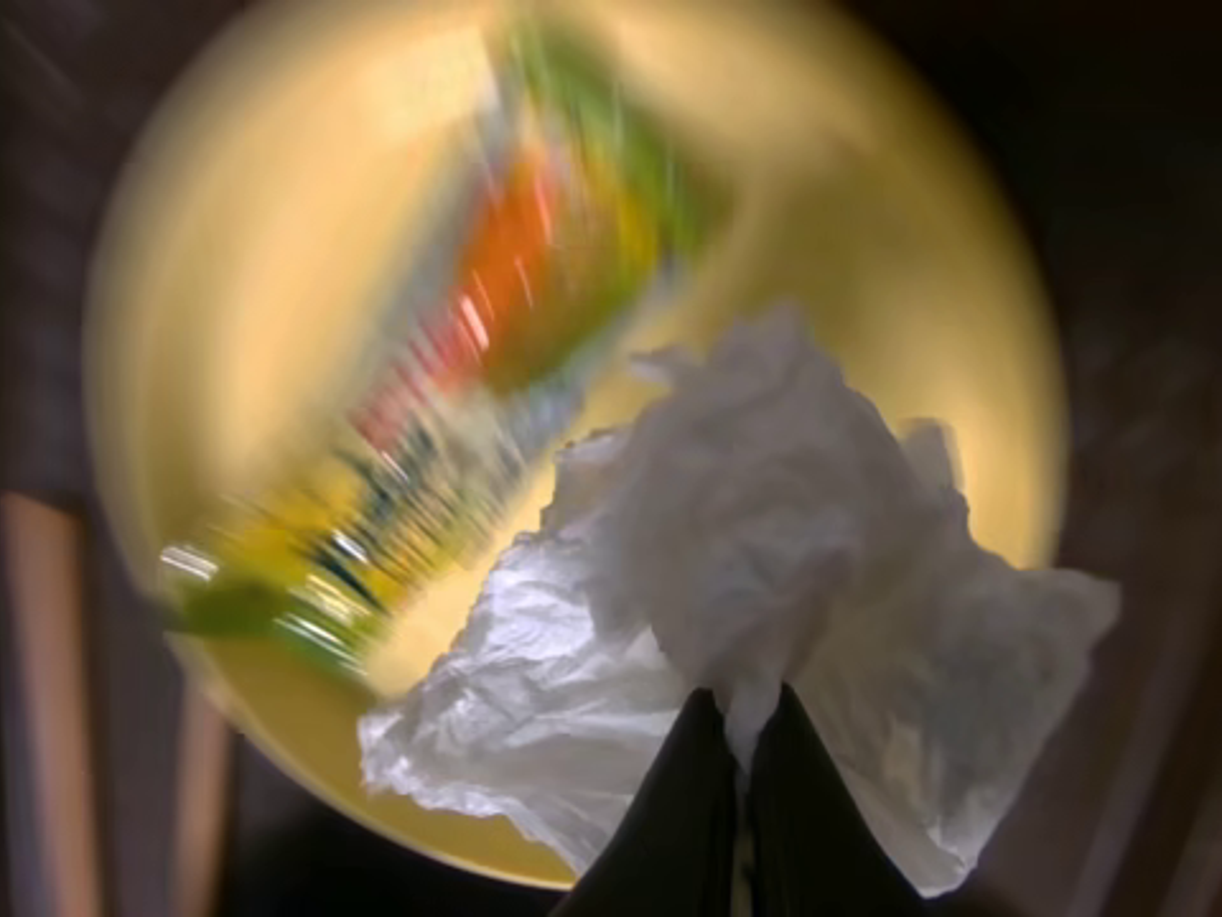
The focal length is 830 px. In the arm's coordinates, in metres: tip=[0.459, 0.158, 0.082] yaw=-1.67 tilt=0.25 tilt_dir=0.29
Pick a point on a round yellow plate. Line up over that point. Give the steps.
Round yellow plate: at (301, 141)
Spot straight below the gripper: (767, 535)
Offset right in the picture ≈ -0.087 m
Offset up in the picture ≈ 0.081 m
Picture right, in the arm's axes = (cos(yaw), sin(yaw)) = (cos(-1.67), sin(-1.67)) = (-0.099, -0.995)
Picture up, in the arm's axes = (-sin(yaw), cos(yaw)) = (0.995, -0.099)
Move = offset right * picture right + offset up * picture up = -0.087 * (-0.099, -0.995) + 0.081 * (0.995, -0.099) = (0.089, 0.079) m
Target = tip + move = (0.459, 0.158) + (0.089, 0.079) = (0.548, 0.237) m
Length of the move = sqrt(0.089^2 + 0.079^2) = 0.119 m
Lined up before moving (within 0.02 m)? 0.119 >= 0.02, so no
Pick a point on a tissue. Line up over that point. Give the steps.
Tissue: at (752, 559)
Spot straight below the gripper: (767, 535)
Offset right in the picture ≈ 0.002 m
Offset up in the picture ≈ 0.022 m, after correcting for the viewing angle (in raw pixels, the point is below the landing spot)
Picture right, in the arm's axes = (cos(yaw), sin(yaw)) = (cos(-1.67), sin(-1.67)) = (-0.099, -0.995)
Picture up, in the arm's axes = (-sin(yaw), cos(yaw)) = (0.995, -0.099)
Move = offset right * picture right + offset up * picture up = 0.002 * (-0.099, -0.995) + 0.022 * (0.995, -0.099) = (0.022, -0.004) m
Target = tip + move = (0.459, 0.158) + (0.022, -0.004) = (0.481, 0.154) m
Length of the move = sqrt(0.022^2 + (-0.004)^2) = 0.022 m
Lined up before moving (within 0.02 m)? 0.022 >= 0.02, so no
